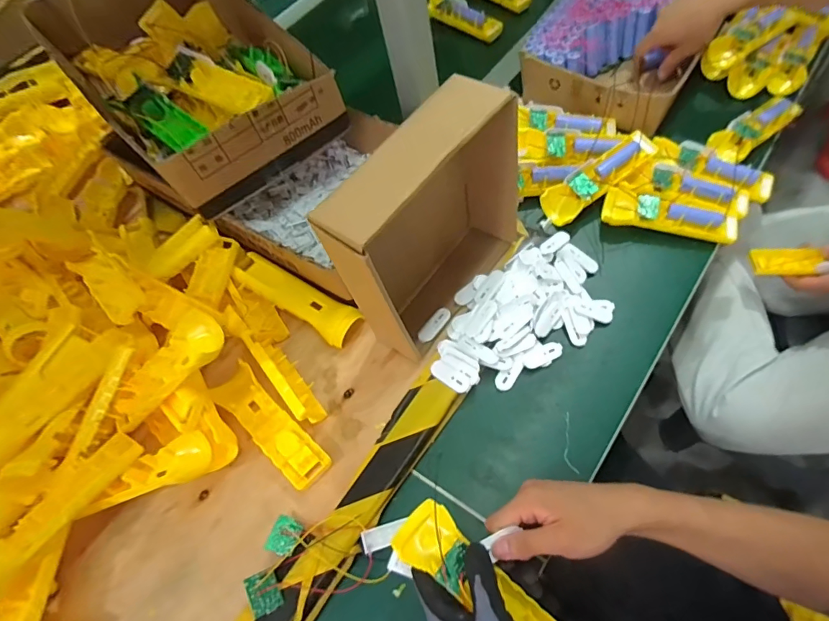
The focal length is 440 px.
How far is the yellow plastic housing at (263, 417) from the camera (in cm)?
47.3
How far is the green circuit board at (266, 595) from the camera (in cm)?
40.4
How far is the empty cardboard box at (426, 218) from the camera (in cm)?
44.8
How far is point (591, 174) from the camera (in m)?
0.558
